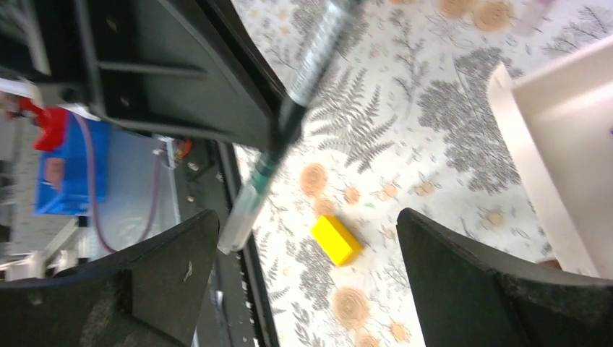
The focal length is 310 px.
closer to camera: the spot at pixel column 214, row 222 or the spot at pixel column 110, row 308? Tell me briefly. Closer: the spot at pixel column 110, row 308
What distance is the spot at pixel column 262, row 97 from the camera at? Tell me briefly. 11 cm, roughly.
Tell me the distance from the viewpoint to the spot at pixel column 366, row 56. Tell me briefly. I'd say 36 cm.
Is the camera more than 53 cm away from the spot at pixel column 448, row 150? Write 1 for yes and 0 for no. 0
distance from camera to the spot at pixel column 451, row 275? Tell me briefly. Approximately 9 cm.
